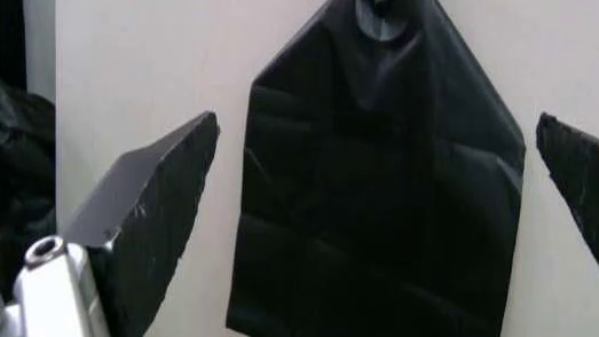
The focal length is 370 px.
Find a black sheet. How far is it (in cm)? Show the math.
Position in the image: (379, 206)
Endpoints: (249, 113), (522, 141)
Apparent size = √((522 - 249)² + (141 - 113)²) = 274 px
Physical size ≈ 30.0 cm
Distance = focal length × physical size / apparent size = 370 × 30.0 / 274 = 40.5 cm
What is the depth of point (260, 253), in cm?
45.7
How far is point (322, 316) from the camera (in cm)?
42.5
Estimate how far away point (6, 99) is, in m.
0.639
